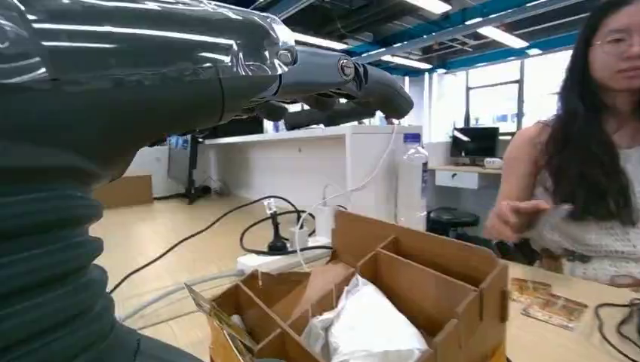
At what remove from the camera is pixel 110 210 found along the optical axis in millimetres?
1146

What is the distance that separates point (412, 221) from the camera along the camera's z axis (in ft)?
1.823
